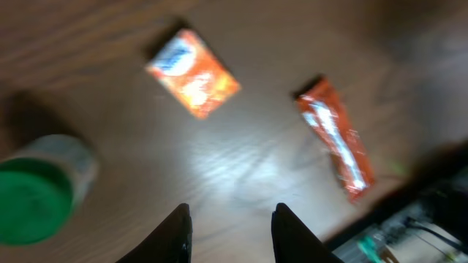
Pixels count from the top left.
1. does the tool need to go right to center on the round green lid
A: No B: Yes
A
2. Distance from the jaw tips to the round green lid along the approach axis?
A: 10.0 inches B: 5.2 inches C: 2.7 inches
C
